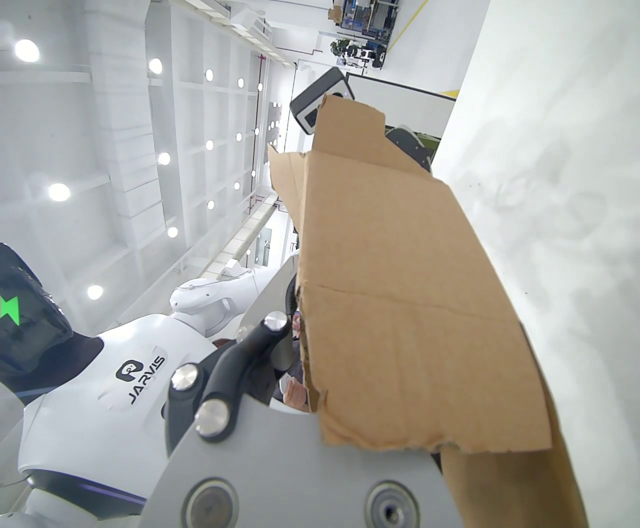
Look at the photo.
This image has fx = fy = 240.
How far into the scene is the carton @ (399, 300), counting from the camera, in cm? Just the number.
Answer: 7.8
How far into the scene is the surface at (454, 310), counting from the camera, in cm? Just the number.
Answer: 8.0
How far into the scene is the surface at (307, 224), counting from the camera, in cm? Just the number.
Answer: 9.3
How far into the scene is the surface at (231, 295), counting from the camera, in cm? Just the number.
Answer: 57.1
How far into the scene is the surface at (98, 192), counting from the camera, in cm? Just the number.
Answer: 396.9
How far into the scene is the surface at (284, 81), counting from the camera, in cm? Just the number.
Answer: 669.3
